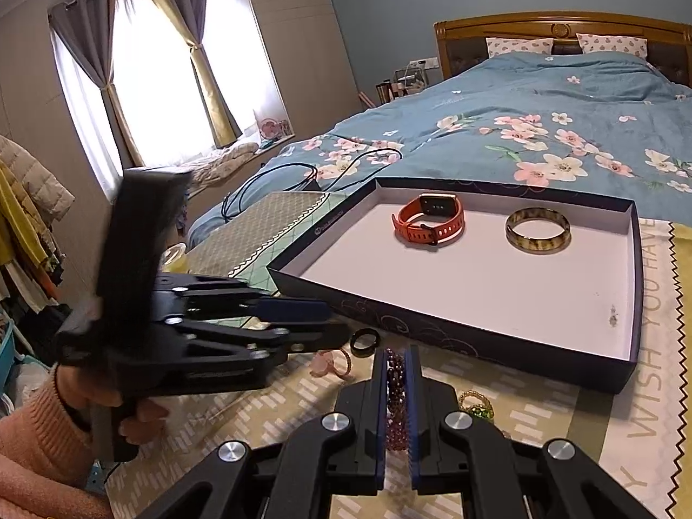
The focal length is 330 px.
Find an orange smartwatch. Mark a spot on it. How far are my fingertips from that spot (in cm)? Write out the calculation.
Where the fingertips would meet: pixel (395, 368), depth ≈ 12.9 cm
Orange smartwatch: pixel (431, 203), depth ≈ 34.2 cm
Forward = object depth - fingertip depth = 34.2 - 12.9 = 21.3 cm
Right of the fingertips ≈ 4.0 cm
Down from the fingertips ≈ -11.3 cm
Total distance = √(forward² + right² + down²) = √(21.3² + 4.0² + (-11.3)²) = 24.4 cm
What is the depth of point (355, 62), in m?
2.55
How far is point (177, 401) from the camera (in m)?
0.23
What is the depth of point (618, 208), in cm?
25.5
